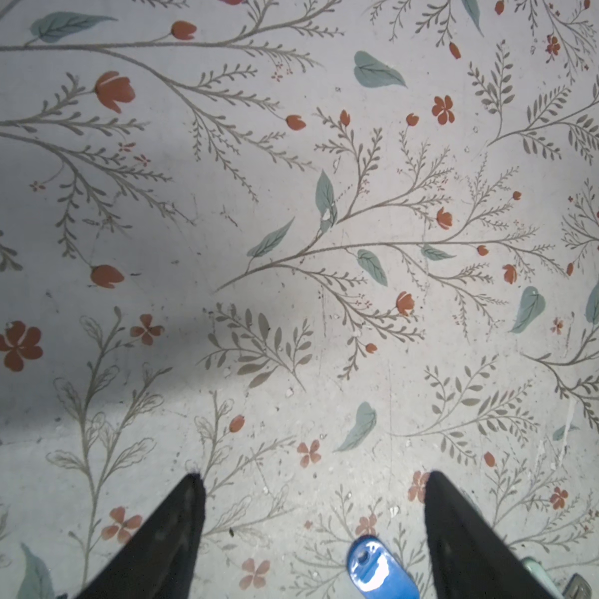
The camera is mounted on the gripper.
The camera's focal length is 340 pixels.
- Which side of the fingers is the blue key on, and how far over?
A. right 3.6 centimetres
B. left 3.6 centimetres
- A
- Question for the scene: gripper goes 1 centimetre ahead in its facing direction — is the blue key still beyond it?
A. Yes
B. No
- A
